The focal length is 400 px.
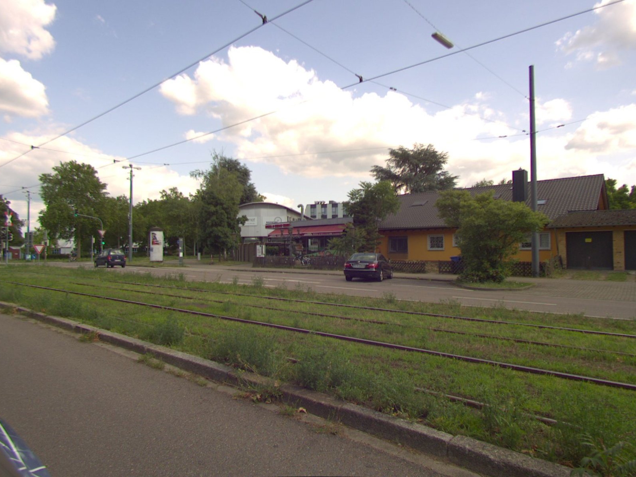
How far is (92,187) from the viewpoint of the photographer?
75642 millimetres

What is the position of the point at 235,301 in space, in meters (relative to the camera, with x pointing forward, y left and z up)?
(11.55, 2.39, -1.78)

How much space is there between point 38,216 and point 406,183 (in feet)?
204

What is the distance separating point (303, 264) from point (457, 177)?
37.5 m

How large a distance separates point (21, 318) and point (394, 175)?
2276 inches

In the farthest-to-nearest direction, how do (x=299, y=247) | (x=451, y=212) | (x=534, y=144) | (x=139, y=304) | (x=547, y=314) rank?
(x=299, y=247) > (x=534, y=144) > (x=451, y=212) > (x=139, y=304) > (x=547, y=314)

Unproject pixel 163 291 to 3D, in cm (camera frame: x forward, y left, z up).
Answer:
(1477, 573, -191)

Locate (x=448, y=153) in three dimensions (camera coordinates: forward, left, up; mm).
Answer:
(59708, -19618, 12440)

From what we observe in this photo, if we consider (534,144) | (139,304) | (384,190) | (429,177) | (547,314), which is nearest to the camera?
(547,314)

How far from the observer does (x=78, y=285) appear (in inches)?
697

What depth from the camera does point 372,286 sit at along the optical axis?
56.9 ft

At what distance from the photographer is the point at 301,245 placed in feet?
128

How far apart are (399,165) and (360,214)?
31.2m

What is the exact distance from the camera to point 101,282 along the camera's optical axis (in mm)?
19010

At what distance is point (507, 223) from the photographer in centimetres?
1757

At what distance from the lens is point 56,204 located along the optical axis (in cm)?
7316

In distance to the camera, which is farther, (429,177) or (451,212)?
(429,177)

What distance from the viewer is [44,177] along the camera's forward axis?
7286cm

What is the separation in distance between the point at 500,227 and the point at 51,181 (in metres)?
79.6

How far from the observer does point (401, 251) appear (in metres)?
40.0

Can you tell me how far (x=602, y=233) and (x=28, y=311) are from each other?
1088 inches

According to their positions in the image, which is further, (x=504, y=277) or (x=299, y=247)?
(x=299, y=247)

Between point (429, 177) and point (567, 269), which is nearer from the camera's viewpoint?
point (567, 269)
